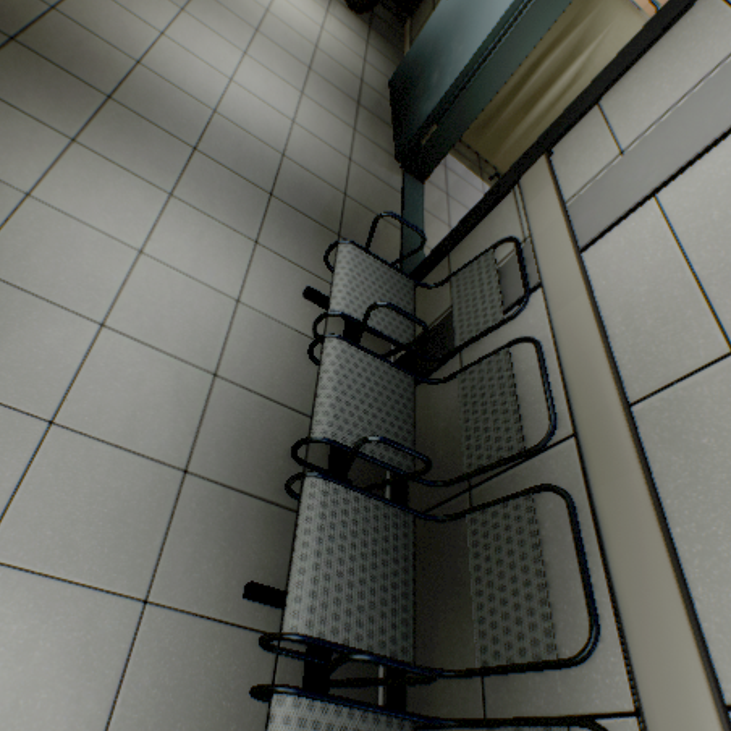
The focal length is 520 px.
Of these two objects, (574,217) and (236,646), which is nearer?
(236,646)

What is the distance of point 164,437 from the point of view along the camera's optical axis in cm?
195

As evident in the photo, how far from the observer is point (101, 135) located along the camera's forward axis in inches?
106

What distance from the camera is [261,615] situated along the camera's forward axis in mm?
1776

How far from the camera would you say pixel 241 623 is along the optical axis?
1719 millimetres

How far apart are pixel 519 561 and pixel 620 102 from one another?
1.98m

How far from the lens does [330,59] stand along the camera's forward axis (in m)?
5.04

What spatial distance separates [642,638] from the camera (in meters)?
1.24

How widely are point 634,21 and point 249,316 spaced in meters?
4.19

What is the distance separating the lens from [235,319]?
252cm

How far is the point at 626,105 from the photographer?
236 centimetres

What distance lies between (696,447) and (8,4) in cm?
380

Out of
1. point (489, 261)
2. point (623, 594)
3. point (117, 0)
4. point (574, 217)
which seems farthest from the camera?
point (117, 0)

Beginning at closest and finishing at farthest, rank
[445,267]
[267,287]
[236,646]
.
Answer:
[236,646]
[267,287]
[445,267]

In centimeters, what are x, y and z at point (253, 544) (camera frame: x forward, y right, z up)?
(191, -44, -70)

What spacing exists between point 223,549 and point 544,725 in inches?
45.5

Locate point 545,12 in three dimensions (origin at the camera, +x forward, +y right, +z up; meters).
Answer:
(3.77, 1.16, 2.29)

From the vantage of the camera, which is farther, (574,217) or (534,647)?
(574,217)

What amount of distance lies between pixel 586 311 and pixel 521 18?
2.83m

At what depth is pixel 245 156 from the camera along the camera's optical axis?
3.36 m

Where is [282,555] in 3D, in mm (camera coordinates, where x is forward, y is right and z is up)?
(1959, -334, -756)

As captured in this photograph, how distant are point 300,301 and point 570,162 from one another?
1.44m

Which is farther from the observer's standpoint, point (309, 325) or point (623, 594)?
point (309, 325)
